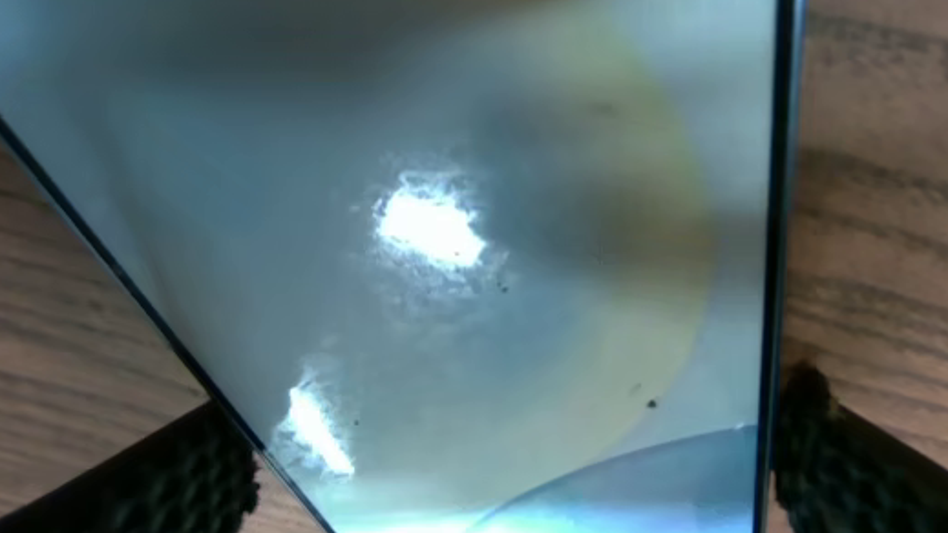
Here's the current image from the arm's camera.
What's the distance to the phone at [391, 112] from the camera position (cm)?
6.3
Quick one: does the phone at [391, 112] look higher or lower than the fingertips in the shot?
Higher
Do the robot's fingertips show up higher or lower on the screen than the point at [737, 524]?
Higher
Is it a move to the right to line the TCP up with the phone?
No
